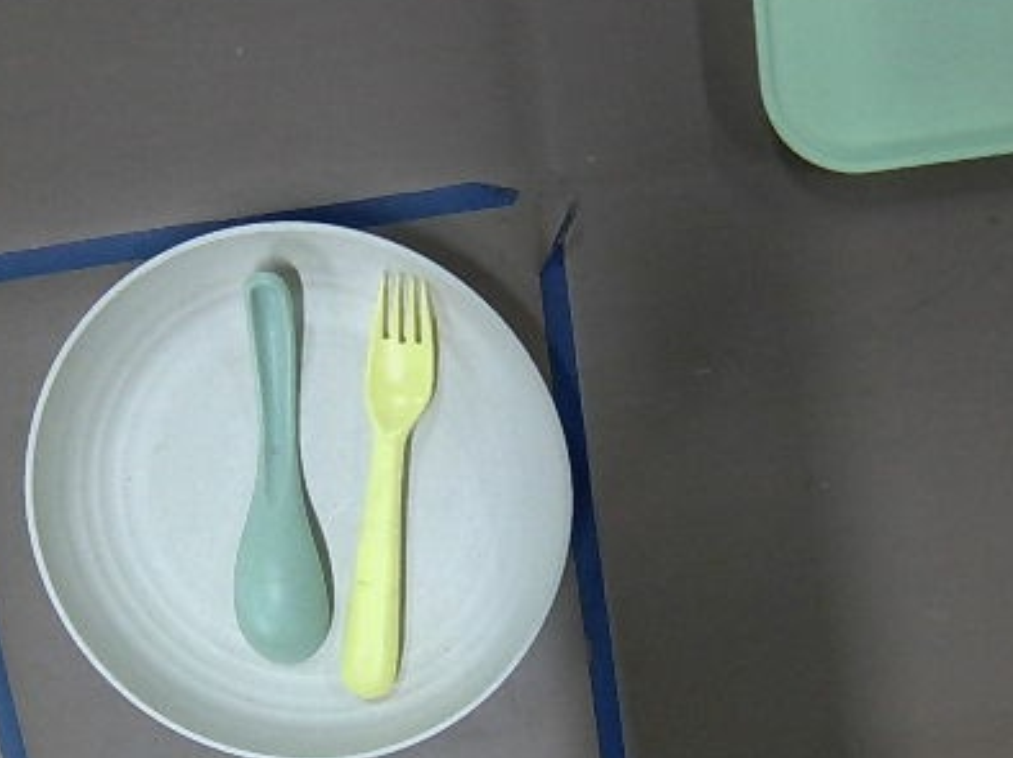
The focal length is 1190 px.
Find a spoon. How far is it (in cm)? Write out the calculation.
Pixel: (281, 576)
Edge pixels: (282, 276), (282, 661)
Size in the image = 661 - 276 = 385 px
Real size ≈ 14.6 cm
Depth = focal length × real size / size in the image = 1190 × 14.6 / 385 = 45.1 cm
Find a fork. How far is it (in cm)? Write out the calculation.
Pixel: (402, 368)
Edge pixels: (364, 697), (411, 278)
Size in the image = √((411 - 364)² + (697 - 278)²) = 422 px
Real size ≈ 15.9 cm
Depth = focal length × real size / size in the image = 1190 × 15.9 / 422 = 44.8 cm
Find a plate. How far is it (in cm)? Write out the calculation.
Pixel: (145, 420)
Edge pixels: (26, 492), (569, 492)
Size in the image = 569 - 26 = 543 px
Real size ≈ 19.9 cm
Depth = focal length × real size / size in the image = 1190 × 19.9 / 543 = 43.6 cm
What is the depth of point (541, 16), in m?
0.418
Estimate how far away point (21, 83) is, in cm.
42.4
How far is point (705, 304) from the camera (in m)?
0.438
